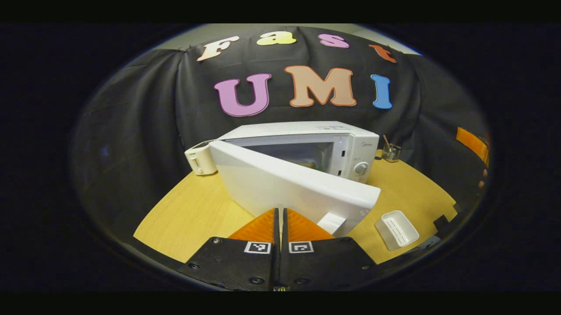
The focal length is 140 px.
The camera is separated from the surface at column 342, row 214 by 131 mm.
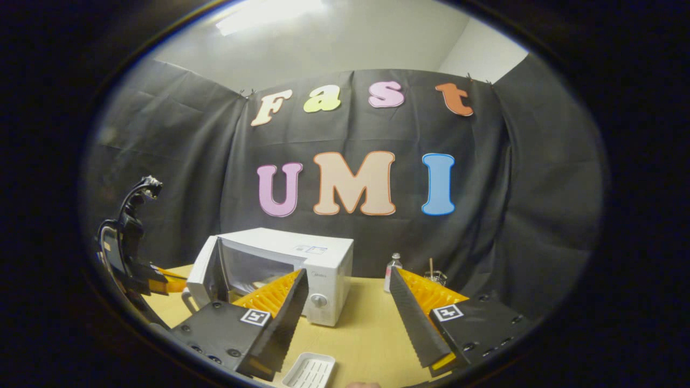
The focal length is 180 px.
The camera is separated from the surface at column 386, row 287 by 555 mm.
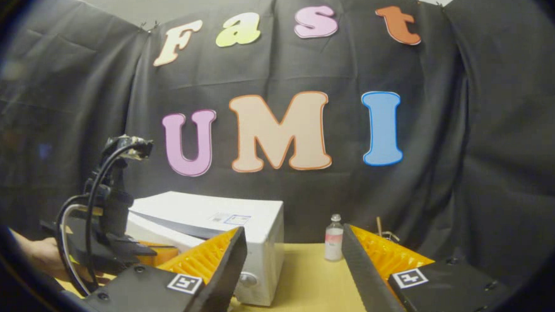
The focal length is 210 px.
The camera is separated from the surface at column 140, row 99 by 835 mm.
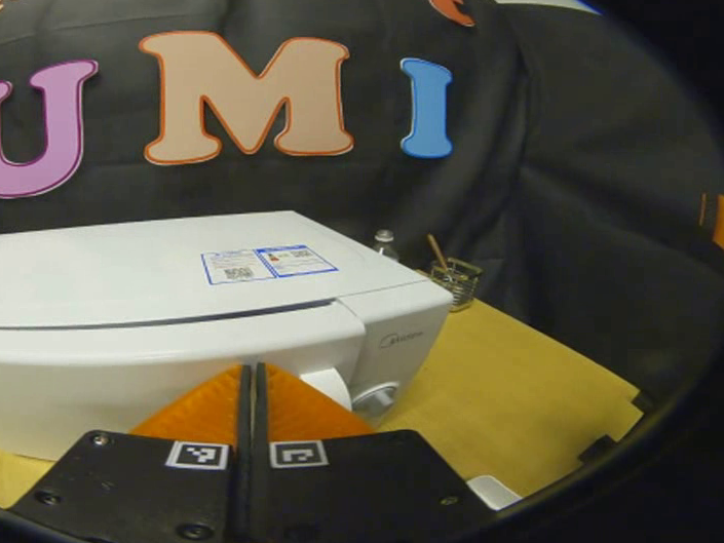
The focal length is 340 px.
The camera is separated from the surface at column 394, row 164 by 647 mm.
